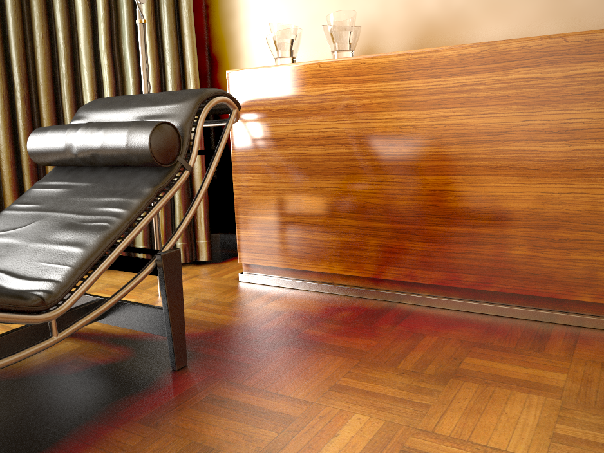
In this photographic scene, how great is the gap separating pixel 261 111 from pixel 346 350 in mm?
1017

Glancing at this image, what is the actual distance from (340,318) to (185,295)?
70 centimetres

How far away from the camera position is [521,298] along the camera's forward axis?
189 cm

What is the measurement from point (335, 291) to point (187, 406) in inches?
36.0

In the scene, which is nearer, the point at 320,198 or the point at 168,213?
the point at 320,198

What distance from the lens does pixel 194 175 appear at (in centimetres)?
273

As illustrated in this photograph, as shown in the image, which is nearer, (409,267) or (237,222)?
(409,267)

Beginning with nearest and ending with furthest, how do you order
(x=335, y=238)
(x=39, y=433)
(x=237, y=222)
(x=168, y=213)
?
(x=39, y=433) < (x=335, y=238) < (x=237, y=222) < (x=168, y=213)

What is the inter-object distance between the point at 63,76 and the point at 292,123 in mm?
1175

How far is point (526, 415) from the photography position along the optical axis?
4.34 ft

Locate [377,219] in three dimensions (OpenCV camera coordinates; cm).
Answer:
(27, -3, 207)

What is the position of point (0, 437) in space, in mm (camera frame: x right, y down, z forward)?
(-687, 479, 1344)

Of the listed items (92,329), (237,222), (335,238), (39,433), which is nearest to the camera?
(39,433)

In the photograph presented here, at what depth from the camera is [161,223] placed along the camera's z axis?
8.90 ft

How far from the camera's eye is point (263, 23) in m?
2.66

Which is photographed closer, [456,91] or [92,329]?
[456,91]

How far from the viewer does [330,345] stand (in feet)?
5.76

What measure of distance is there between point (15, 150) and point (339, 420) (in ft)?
6.68

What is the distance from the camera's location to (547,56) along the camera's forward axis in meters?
1.67

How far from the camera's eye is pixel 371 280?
217 cm

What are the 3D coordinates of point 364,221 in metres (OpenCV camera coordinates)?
(0.23, -0.02, 2.10)

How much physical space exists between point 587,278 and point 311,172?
1003 millimetres

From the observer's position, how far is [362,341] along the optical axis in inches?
69.9
